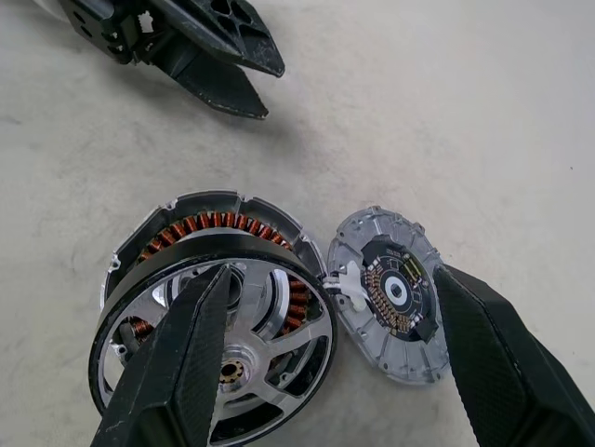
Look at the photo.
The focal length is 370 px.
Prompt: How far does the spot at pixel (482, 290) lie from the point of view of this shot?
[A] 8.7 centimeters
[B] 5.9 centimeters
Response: A

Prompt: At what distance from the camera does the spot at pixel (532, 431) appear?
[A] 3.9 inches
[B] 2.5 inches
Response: B

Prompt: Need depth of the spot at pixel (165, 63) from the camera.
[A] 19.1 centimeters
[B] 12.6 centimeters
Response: A

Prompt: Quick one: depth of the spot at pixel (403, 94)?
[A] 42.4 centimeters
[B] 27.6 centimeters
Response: B

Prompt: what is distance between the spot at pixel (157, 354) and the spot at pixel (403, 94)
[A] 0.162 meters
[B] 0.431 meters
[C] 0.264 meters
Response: C

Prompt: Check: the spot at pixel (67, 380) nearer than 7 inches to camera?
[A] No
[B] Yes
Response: B

